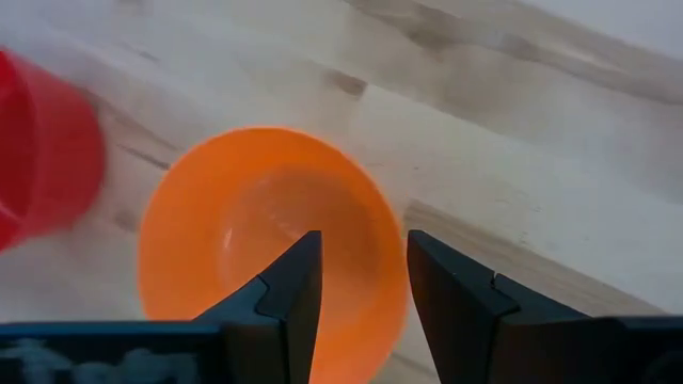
**Question:** is pixel (577,235) nearer to camera compared to pixel (454,341)
Return a boolean.
**Answer:** false

**Question:** What's the camera depth reading for pixel (635,259), in inches?
**Answer:** 6.1

**Question:** From this vantage point, how far off is pixel (528,53), in inches?
**Answer:** 6.3

**Question:** Tell me which of pixel (161,345) and pixel (18,185) is more distant from the lens.
**Answer:** pixel (18,185)

**Question:** Please report the distance between the lens and pixel (88,291). Use inches.
**Answer:** 8.5

**Question:** What is the direct line distance between pixel (161,345) and pixel (577,235), in inches?
**Answer:** 7.0

